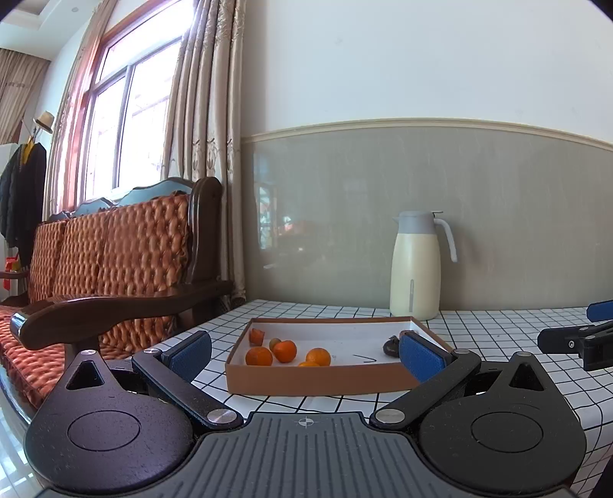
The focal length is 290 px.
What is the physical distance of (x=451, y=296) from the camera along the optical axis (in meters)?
0.77

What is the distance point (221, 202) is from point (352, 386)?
756 mm

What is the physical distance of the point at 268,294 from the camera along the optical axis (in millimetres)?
958

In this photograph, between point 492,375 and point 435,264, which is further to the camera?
point 435,264

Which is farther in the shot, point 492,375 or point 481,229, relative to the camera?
point 481,229

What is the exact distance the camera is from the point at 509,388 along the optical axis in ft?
0.20

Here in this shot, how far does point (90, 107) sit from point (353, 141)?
2.02 meters

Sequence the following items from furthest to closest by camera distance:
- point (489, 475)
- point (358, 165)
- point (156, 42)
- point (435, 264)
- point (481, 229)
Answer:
point (156, 42)
point (358, 165)
point (481, 229)
point (435, 264)
point (489, 475)

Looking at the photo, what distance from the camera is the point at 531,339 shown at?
0.46m

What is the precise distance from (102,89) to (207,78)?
1.39 meters

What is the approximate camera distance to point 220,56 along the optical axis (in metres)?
0.85

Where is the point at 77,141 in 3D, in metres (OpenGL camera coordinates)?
(-1.668, 0.904, -1.442)

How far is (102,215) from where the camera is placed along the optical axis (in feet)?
3.26

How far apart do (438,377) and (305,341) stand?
0.50m

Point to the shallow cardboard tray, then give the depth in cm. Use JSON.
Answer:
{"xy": [318, 379], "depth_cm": 35.6}

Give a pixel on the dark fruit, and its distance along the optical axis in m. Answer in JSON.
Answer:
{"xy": [391, 346], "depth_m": 0.474}

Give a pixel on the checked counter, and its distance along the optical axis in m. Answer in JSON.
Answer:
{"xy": [497, 336], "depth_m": 0.512}

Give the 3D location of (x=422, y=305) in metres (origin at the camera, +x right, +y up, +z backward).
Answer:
(0.287, -0.101, -0.663)

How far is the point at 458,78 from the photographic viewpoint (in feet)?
2.29

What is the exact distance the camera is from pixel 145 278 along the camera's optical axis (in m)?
0.82
